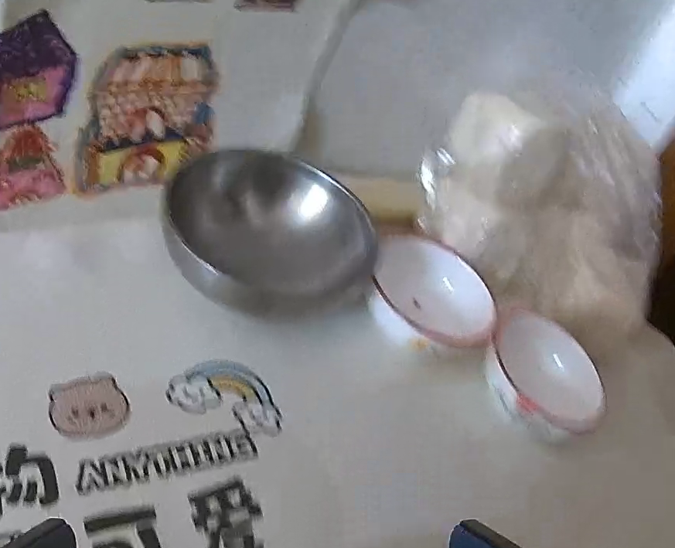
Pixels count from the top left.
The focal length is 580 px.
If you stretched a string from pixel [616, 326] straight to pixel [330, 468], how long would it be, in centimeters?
24.4

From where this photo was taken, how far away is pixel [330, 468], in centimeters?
28.7

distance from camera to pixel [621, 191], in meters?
0.375

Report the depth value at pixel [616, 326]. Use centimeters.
39.1

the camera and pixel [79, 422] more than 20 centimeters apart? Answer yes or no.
Yes

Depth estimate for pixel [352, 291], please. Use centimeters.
31.6

